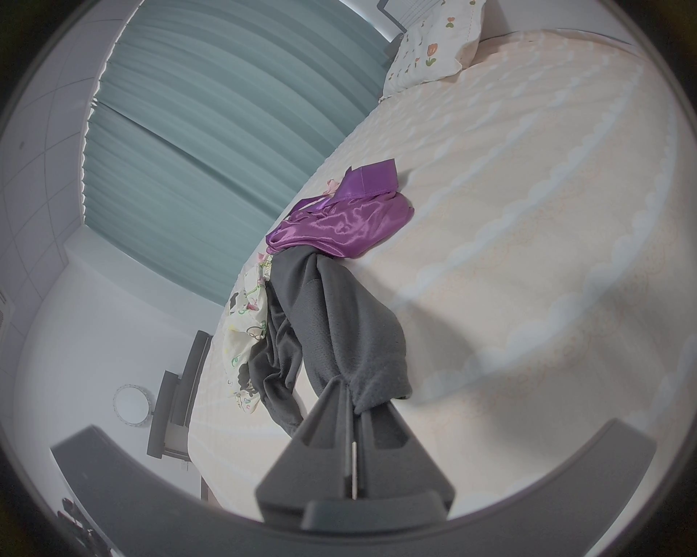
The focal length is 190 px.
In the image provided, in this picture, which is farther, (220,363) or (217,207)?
(217,207)

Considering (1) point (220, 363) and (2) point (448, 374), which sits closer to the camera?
(2) point (448, 374)

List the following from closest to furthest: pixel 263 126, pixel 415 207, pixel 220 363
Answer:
pixel 415 207 < pixel 220 363 < pixel 263 126

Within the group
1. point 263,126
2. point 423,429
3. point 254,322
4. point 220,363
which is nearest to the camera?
point 423,429

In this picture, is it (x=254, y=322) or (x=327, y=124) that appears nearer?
(x=254, y=322)

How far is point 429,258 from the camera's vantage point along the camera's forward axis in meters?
0.15

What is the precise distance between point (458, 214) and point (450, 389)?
14.0 centimetres

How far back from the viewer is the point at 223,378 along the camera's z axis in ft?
1.54

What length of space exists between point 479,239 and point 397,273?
0.08 meters

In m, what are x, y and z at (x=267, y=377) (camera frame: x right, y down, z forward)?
(-0.108, 0.132, 0.223)

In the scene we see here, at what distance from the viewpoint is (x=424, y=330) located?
128 mm

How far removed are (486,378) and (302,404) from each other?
184 millimetres

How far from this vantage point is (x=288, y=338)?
0.771 ft

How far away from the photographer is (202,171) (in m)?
1.18

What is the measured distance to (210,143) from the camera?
41.20 inches

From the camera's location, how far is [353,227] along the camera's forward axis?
0.21 metres

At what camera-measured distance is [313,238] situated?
255mm

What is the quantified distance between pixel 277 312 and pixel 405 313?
18.8 cm

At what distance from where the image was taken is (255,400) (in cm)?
25.8

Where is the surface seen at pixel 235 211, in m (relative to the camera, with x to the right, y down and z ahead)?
(-1.004, -0.603, 1.482)

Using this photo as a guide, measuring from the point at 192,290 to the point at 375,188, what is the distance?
286.1cm

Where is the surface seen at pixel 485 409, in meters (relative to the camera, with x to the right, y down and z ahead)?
(0.075, 0.071, 0.074)

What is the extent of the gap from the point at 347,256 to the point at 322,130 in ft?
4.55
